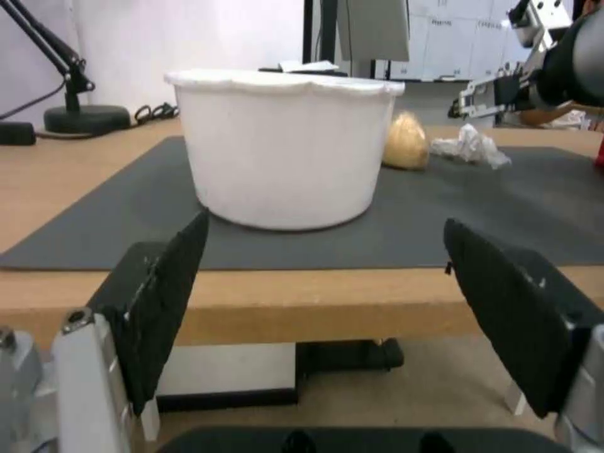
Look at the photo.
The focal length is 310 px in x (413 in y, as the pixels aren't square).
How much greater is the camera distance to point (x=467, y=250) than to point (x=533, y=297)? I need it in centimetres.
3 cm

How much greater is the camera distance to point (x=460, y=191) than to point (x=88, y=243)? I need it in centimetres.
14 cm

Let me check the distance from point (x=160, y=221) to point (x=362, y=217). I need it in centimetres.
20 cm

